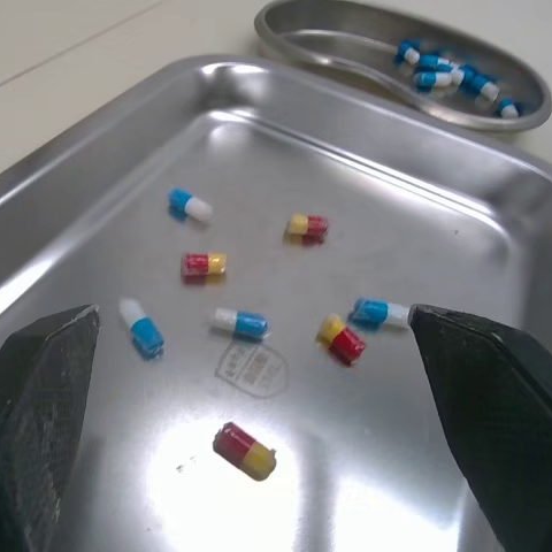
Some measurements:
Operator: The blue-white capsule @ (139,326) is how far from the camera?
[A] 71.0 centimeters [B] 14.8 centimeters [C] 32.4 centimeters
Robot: [B] 14.8 centimeters
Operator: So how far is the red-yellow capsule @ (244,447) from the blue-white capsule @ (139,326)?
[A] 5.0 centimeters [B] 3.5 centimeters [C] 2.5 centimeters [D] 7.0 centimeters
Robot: [A] 5.0 centimeters
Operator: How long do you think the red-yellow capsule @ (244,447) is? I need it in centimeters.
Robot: 1.8 centimeters
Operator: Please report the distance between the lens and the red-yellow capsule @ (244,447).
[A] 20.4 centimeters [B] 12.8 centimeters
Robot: [B] 12.8 centimeters
